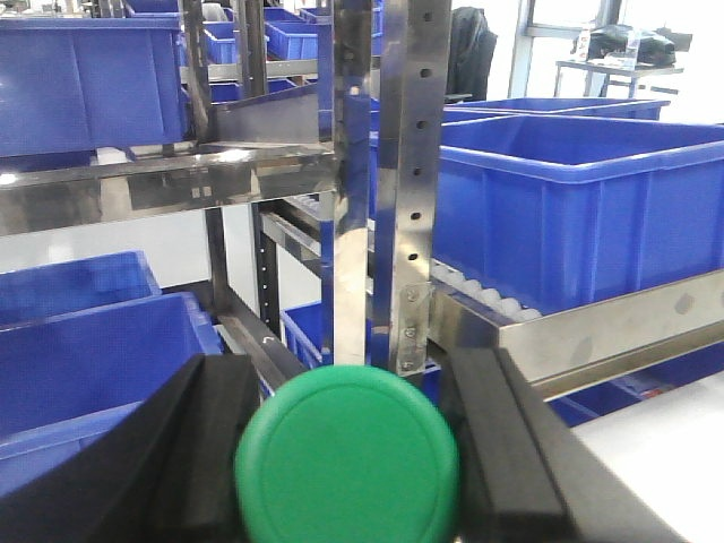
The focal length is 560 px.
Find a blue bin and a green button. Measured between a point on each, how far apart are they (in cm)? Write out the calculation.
Blue bin: at (79, 368), depth ≈ 78.2 cm
Green button: at (347, 455), depth ≈ 8.9 cm
Gap in the image plane ≈ 39.5 cm
Depth gap = 78.2 − 8.9 = 69.3 cm
Distance = √(gap in the image plane² + depth gap²) = √(39.5² + 69.3²) = 79.8 cm
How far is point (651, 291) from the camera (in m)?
0.603
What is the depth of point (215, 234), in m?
1.183
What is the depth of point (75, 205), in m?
0.415
